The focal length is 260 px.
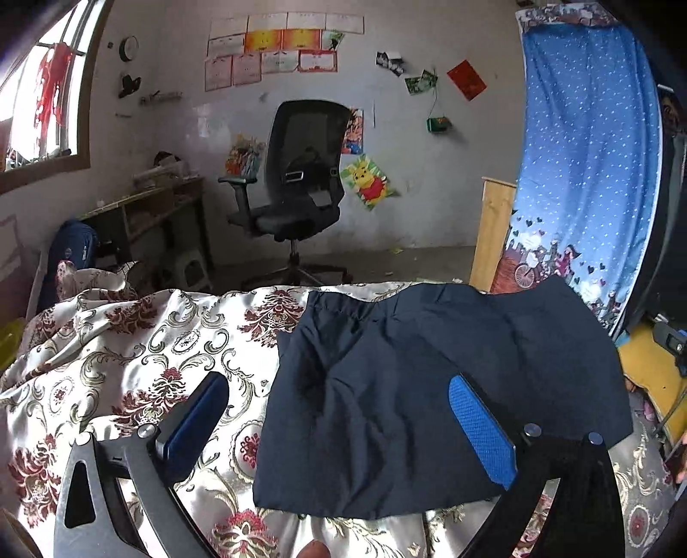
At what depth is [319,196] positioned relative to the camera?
1.11 metres

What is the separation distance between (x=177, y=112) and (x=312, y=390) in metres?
2.11

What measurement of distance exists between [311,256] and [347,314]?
173.3 centimetres

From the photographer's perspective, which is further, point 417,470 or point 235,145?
point 235,145

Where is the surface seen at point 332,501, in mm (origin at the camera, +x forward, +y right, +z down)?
(197, -8, 192)

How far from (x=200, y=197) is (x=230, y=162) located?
0.33m

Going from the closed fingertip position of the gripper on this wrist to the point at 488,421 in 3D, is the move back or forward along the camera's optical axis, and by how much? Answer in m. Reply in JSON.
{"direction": "back", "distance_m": 0.054}

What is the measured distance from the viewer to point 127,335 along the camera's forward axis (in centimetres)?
42.9

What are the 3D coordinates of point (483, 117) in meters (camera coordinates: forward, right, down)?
(1.692, 1.277, -1.617)

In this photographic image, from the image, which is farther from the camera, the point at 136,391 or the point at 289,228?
the point at 289,228

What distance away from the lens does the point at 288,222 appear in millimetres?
1076

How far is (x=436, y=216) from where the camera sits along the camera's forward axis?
2110 millimetres

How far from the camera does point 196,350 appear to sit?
0.44 meters

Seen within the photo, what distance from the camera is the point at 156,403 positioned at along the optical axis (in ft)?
1.07

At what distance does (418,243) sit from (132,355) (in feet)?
7.18

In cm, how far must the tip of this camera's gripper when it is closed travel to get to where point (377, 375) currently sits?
15.6

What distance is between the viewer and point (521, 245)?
0.91 m

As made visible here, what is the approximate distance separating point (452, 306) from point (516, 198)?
904 millimetres

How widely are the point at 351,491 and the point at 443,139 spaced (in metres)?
2.33

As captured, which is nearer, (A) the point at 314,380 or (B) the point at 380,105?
(A) the point at 314,380

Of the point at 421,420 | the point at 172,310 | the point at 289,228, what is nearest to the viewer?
the point at 421,420

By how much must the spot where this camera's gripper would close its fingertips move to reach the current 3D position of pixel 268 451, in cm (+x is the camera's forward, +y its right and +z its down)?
(9.4, -7.1, 11.6)

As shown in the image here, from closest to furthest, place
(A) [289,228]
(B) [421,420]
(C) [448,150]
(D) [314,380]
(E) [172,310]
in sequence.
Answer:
(B) [421,420], (D) [314,380], (E) [172,310], (A) [289,228], (C) [448,150]

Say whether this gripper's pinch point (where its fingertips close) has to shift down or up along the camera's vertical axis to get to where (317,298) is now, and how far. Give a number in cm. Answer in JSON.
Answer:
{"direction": "up", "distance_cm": 3.5}

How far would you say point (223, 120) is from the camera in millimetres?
1427

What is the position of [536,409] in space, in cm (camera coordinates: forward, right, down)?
(21.8, 22.1, 12.4)

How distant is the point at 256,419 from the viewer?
0.31m
